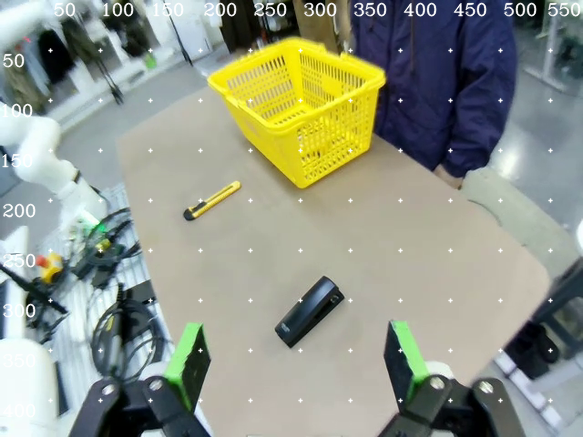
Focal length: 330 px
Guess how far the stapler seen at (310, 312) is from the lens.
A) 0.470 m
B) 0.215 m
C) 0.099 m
A
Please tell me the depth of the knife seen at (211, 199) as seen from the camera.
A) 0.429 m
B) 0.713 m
B
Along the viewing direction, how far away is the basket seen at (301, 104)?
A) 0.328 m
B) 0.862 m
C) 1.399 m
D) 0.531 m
B
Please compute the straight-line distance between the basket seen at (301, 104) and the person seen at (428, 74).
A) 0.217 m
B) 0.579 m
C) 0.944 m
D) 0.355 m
D
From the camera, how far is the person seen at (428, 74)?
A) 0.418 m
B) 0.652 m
B
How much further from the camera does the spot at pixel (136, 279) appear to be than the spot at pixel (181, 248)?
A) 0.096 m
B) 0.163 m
B
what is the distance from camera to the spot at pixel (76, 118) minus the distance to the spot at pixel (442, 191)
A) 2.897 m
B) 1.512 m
A
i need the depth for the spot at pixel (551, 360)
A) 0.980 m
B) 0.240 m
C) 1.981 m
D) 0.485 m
A
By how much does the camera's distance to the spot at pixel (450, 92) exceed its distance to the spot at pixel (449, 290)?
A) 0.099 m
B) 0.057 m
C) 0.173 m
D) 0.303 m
C
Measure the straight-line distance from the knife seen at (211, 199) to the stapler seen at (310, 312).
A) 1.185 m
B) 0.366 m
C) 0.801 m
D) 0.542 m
B
